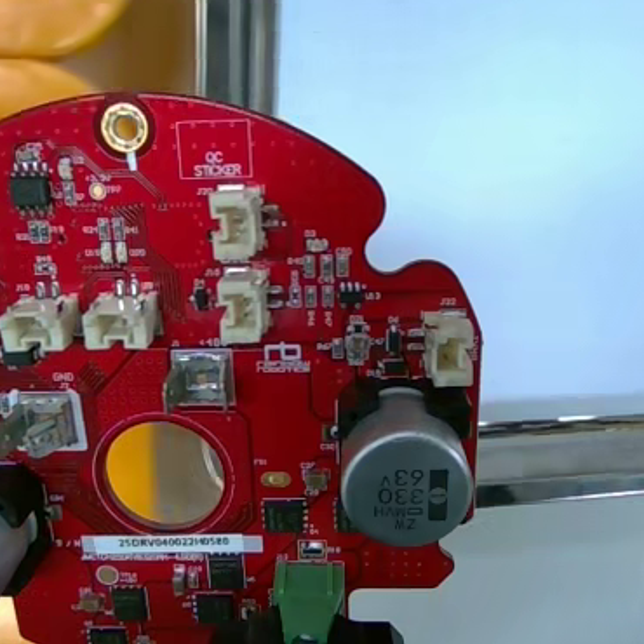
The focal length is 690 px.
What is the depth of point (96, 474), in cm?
11.3
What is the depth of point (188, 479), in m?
0.266
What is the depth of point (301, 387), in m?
0.109
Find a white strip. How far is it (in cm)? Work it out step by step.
Pixel: (91, 543)
Opposite edges: (82, 547), (261, 544)
Span in the image = sqrt((261 - 82)**2 + (547 - 544)**2) = 179 px
True span ~ 3.1 cm
Distance = focal length * true span / span in the image = 690 * 3.1 / 179 = 11.9 cm
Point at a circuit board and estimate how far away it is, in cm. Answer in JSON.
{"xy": [84, 277], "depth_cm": 10.3}
